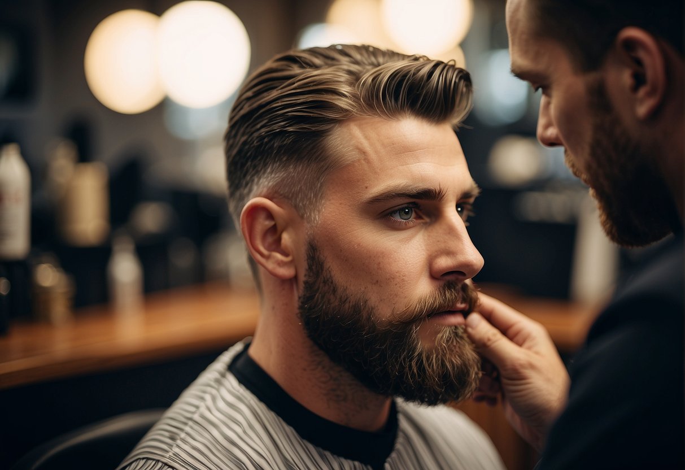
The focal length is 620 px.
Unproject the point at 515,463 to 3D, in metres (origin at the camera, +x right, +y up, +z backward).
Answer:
(0.89, -1.18, -3.18)

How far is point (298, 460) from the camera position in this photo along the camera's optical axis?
134 cm

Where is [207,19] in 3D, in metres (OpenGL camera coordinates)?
(-1.12, 1.78, -5.11)

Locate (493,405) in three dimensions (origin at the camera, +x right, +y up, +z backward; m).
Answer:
(0.37, -0.41, -1.49)

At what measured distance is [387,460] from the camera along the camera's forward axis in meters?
1.44

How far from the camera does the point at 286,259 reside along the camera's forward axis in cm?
139

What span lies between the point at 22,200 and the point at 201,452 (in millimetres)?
1576

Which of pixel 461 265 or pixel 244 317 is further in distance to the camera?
pixel 244 317

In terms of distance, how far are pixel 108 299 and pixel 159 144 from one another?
3875 millimetres

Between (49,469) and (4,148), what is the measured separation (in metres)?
1.50

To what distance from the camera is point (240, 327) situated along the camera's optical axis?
10.1 ft

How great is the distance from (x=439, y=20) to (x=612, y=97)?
4.23m

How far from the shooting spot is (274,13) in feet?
24.4

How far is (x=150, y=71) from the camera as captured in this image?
5.80 meters

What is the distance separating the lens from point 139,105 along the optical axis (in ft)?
19.6

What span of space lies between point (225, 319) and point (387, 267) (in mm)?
1979

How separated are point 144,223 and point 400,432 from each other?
239 cm

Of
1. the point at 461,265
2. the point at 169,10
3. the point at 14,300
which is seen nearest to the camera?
the point at 461,265

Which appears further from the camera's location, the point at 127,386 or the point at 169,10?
the point at 169,10

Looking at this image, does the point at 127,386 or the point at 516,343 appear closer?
the point at 516,343

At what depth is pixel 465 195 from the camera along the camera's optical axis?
138 centimetres

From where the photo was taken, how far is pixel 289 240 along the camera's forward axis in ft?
4.56

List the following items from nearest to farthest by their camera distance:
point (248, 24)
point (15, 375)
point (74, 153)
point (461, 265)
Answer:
point (461, 265) → point (15, 375) → point (74, 153) → point (248, 24)
